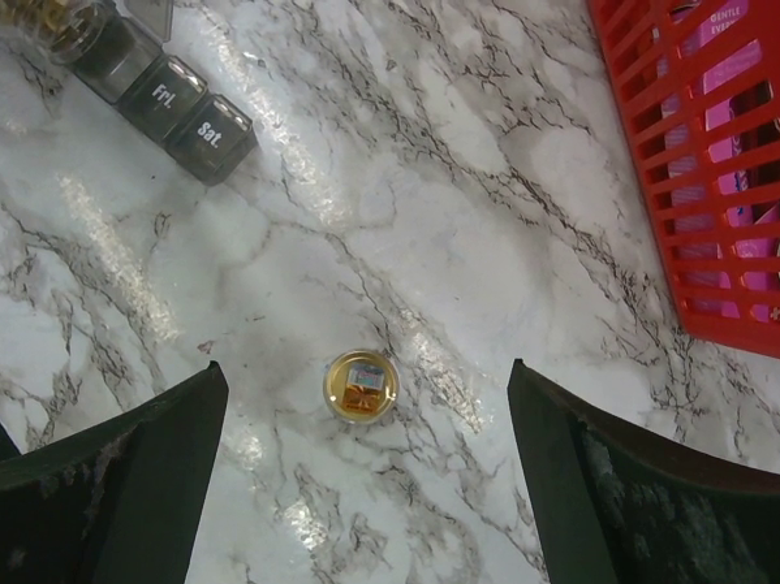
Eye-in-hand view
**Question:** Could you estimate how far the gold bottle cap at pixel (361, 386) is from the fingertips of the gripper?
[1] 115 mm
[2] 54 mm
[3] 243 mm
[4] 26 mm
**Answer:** [1]

